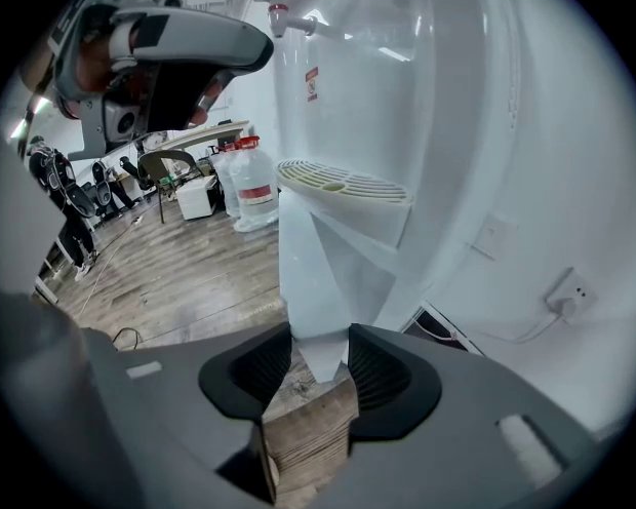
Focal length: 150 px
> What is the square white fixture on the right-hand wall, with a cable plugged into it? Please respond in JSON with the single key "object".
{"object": "power outlet"}
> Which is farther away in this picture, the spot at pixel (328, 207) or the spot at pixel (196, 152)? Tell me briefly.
The spot at pixel (196, 152) lies farther out.
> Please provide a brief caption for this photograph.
Gripper before a white dispenser indoors
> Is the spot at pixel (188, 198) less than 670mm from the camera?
Nope
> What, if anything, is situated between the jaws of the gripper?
A white, tapered object
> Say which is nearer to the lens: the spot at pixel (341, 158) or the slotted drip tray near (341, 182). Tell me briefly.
the slotted drip tray near (341, 182)
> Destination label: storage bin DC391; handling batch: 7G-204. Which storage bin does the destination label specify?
The destination label specifies storage bin DC391.
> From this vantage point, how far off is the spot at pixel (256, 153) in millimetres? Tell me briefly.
744mm, roughly.
